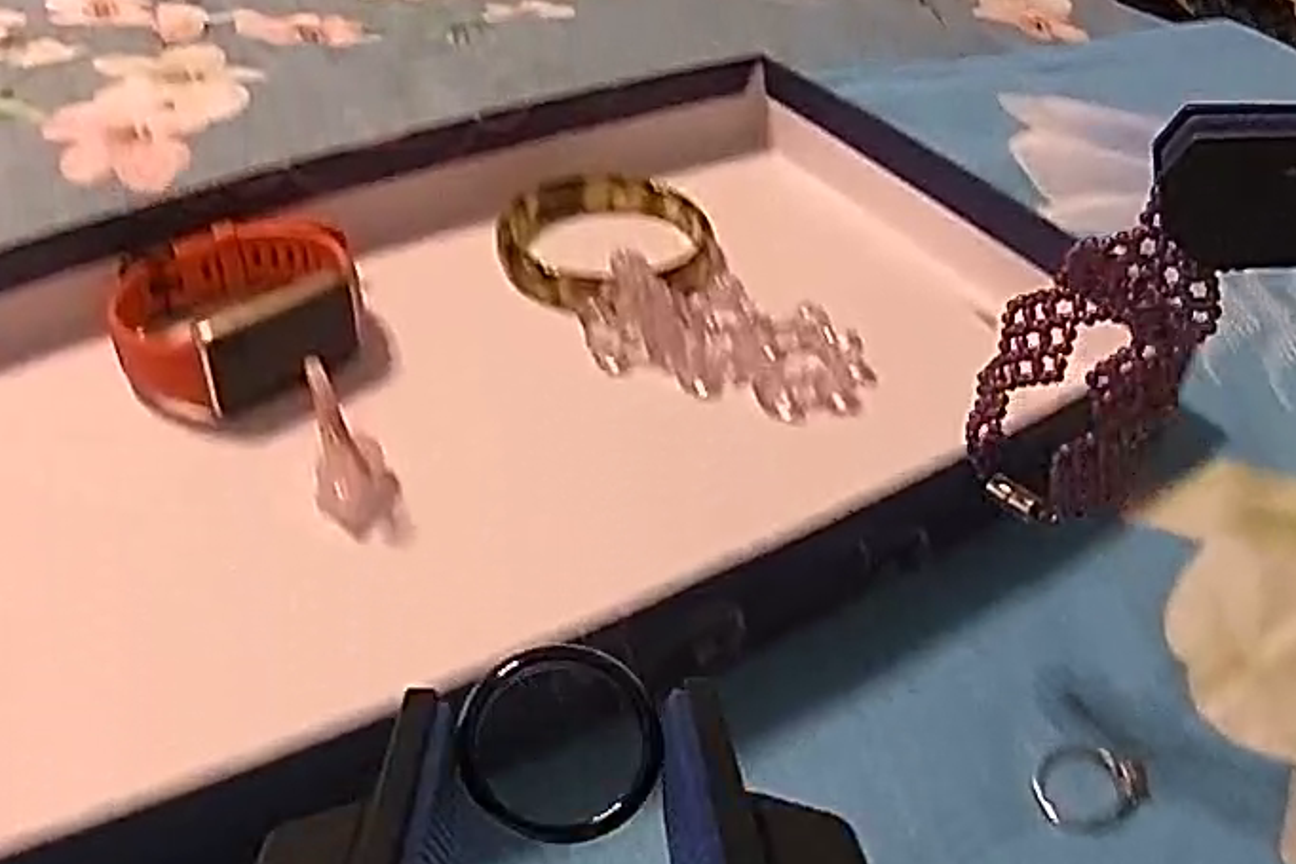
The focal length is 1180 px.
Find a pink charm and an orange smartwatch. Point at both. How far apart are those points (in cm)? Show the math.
Pink charm: pixel (354, 479), depth ≈ 25.7 cm
Orange smartwatch: pixel (217, 325), depth ≈ 26.6 cm
Offset in the image plane ≈ 4.9 cm
Depth offset = 26.6 - 25.7 = 0.9 cm
Total distance = √(offset in the image plane² + depth offset²) = √(4.9² + 0.9²) = 5.0 cm
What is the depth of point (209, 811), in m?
0.169
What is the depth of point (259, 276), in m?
0.320
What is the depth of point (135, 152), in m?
0.512
